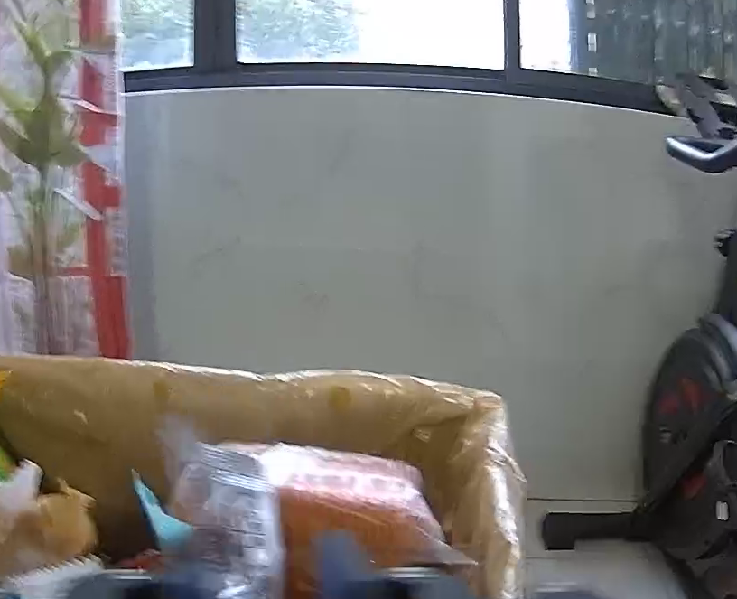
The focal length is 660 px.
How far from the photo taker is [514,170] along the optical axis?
1599 mm

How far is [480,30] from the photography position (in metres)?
1.679

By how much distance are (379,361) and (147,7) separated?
111.7cm

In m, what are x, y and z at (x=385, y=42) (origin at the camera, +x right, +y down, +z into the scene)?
(0.061, -0.673, 1.676)

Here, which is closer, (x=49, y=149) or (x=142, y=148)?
(x=49, y=149)

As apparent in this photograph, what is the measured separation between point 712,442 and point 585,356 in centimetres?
49.3

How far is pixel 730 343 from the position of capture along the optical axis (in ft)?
3.938

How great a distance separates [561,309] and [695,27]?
0.966 m

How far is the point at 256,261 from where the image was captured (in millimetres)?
1611

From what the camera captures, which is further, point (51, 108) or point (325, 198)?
point (325, 198)

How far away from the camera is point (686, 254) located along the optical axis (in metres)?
1.595

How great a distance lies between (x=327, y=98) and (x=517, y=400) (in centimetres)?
88.3

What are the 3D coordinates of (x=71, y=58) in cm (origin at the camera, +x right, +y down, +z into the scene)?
(-59.4, -52.0, 124.4)

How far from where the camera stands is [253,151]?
158.3cm

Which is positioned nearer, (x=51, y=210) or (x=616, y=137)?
(x=51, y=210)

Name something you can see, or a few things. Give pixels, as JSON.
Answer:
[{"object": "clear-wrapped snack", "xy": [235, 529]}]

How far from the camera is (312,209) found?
1.595 m

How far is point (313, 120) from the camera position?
1582mm
